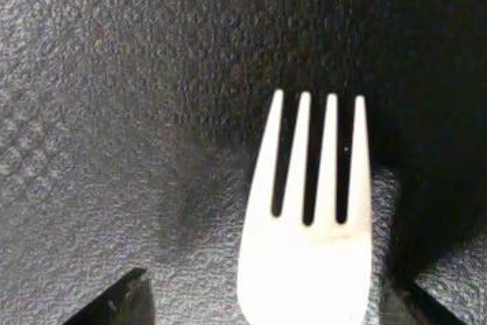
### How far off are the gripper fingertips from the white fork located at (306, 262) in millimetres?
23

